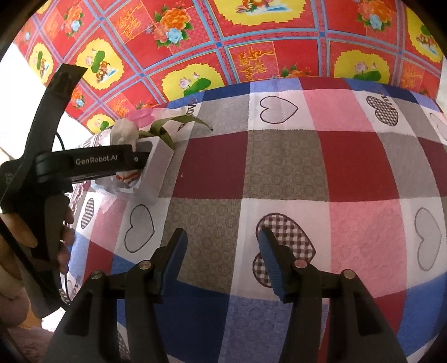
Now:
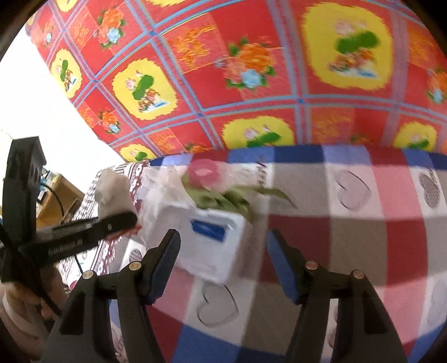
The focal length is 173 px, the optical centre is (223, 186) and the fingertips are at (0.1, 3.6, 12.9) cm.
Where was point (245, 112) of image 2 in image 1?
[176, 64]
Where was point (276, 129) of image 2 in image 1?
[204, 74]
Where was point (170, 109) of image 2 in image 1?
[119, 75]
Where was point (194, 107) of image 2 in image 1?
[136, 69]
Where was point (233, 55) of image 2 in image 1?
[158, 21]
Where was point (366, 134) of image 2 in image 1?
[297, 66]
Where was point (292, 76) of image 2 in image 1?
[207, 26]
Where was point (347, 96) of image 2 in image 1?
[262, 31]
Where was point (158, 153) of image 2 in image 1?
[116, 119]
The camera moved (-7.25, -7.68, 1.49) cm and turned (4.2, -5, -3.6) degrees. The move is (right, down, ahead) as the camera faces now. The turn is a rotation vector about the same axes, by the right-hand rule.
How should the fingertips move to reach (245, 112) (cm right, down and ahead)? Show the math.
Match in image 1: (176, 64)
Lens distortion: too large to triangulate
Estimated depth ≈ 21.0 cm
Right of the camera ≈ 2.8 cm
Down from the camera ≈ -9.7 cm
From the fingertips = (right, down, depth) - fingertips = (2.8, -9.7, 21.0) - (0.1, 3.6, 12.9) = (2.7, -13.3, 8.1) cm
Is that point where the fingertips would close? no
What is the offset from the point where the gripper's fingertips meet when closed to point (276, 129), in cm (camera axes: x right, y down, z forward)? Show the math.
Match in image 1: (204, 74)
Lens distortion: too large to triangulate
Estimated depth ≈ 22.0 cm
Right of the camera ≈ 7.2 cm
Down from the camera ≈ -7.8 cm
From the fingertips = (right, down, depth) - fingertips = (7.2, -7.8, 22.0) - (0.1, 3.6, 12.9) = (7.1, -11.4, 9.1) cm
Is that point where the fingertips would close? no
